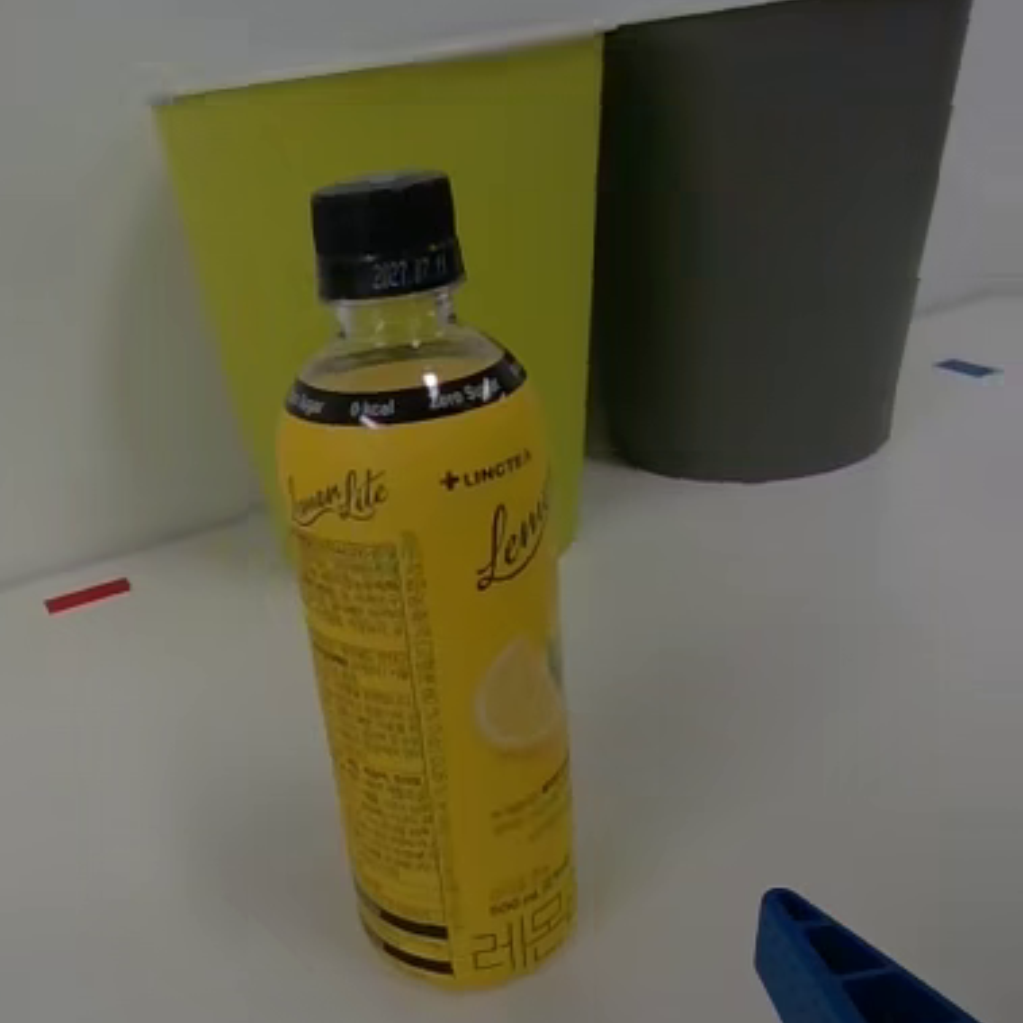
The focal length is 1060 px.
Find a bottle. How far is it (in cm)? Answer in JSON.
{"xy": [417, 481], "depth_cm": 22.0}
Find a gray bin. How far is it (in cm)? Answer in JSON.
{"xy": [762, 225], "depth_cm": 50.2}
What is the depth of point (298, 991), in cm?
30.5
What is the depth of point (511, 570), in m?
0.24
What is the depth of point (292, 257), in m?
0.42
